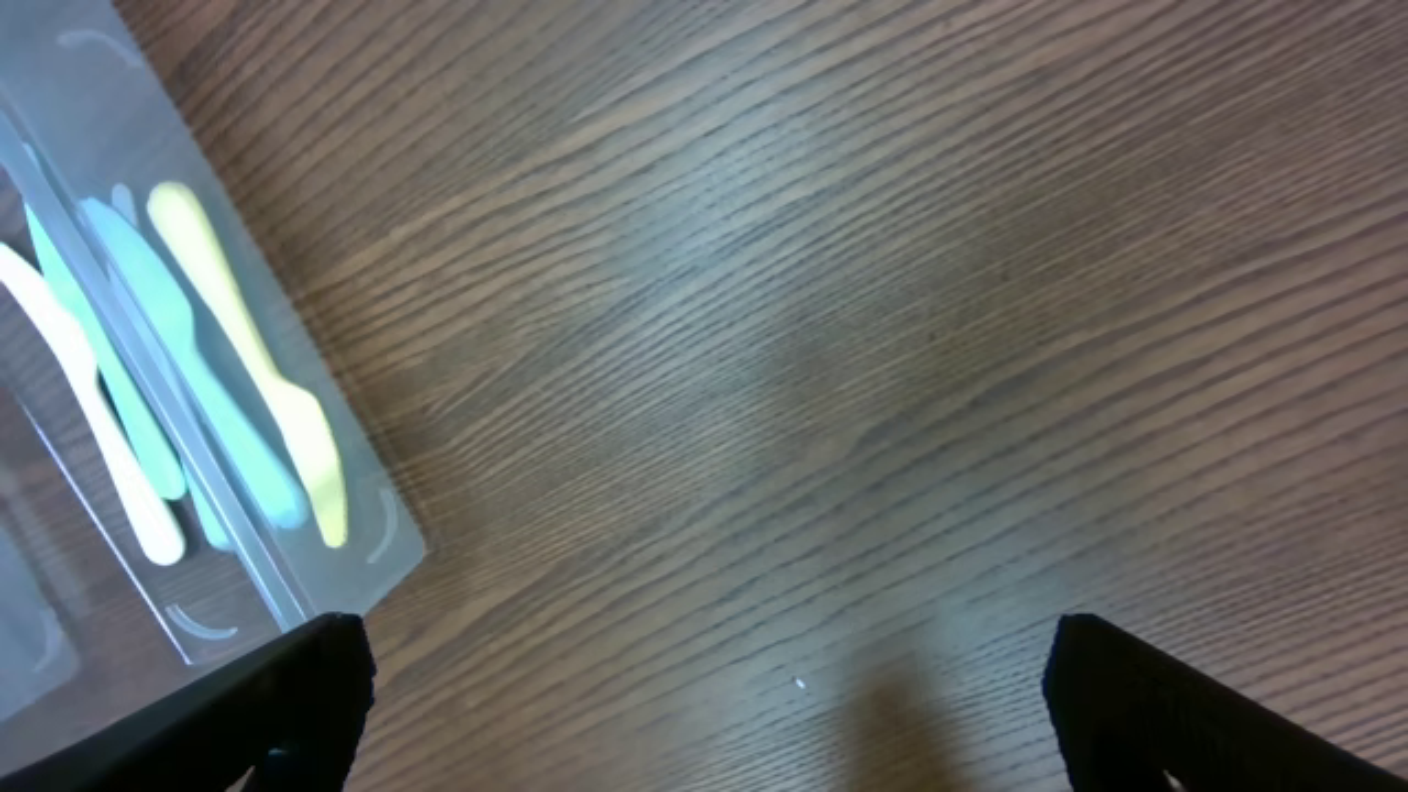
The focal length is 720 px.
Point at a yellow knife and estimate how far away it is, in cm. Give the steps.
Pixel: (172, 205)
Opposite edges: (167, 184), (346, 519)
Span in pixels = √((346 − 167)² + (519 − 184)²) = 380 px
Real span ≈ 16.5 cm
Depth = focal length × real span / span in pixels = 720 × 16.5 / 380 = 31.3 cm
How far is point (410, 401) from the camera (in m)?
0.321
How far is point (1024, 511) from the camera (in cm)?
28.4
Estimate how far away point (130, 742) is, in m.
0.061
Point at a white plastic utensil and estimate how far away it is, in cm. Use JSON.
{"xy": [148, 515], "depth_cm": 34.5}
